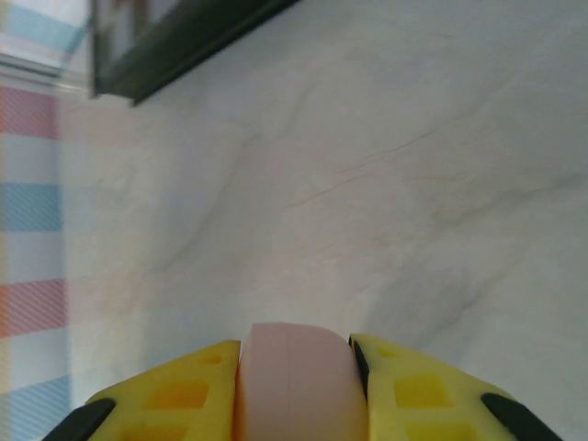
From where this photo was taken, how far away is the surface at x=526, y=403? Use a full sentence.
The surface at x=526, y=403 lies at roughly 13.6 centimetres from the camera.
Which is closest to the camera between the surface at x=513, y=37 and the surface at x=209, y=345? Use a full sentence.
The surface at x=513, y=37 and the surface at x=209, y=345 differ in depth, and the closer of them is the surface at x=513, y=37.
Say how far the surface at x=513, y=37 is from the surface at x=526, y=403. Use a full sentence.
Going straight from the surface at x=513, y=37 to the surface at x=526, y=403 covers 14.1 centimetres.
What's the depth to the surface at x=345, y=304? Use a full sentence.
The estimated depth of the surface at x=345, y=304 from the camera is 19.5 centimetres.
How far back from the lens is the surface at x=81, y=68? Use a full sentence.
The z-distance from the camera to the surface at x=81, y=68 is 53.9 centimetres.
Could you tell me how far apart the surface at x=367, y=315 and the surface at x=345, y=304 really are? Use a full sentence.
The estimated distance from the surface at x=345, y=304 to the surface at x=367, y=315 is 1.4 centimetres.
